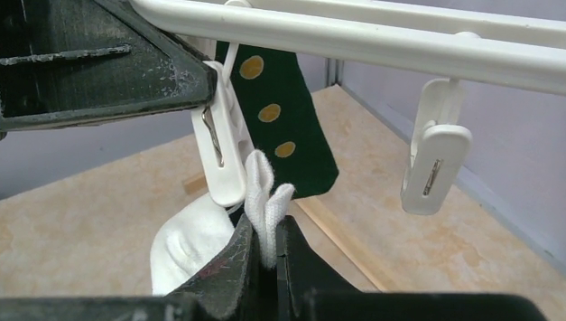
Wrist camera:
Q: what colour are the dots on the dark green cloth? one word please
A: yellow
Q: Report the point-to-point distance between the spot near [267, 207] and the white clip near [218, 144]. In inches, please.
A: 1.3
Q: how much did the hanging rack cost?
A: i can't tell what the rack cost from a photo.
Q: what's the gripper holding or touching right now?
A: some white fabric
